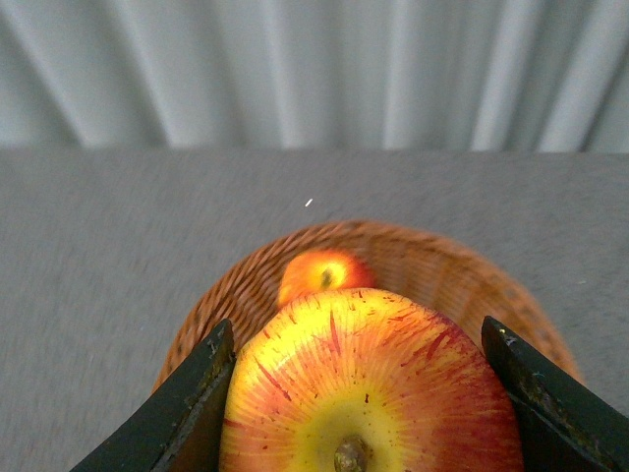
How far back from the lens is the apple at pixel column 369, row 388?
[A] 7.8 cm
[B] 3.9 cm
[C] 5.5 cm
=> [A]
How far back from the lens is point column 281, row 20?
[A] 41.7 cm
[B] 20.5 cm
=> [A]
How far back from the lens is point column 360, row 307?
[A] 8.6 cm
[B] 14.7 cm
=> [A]
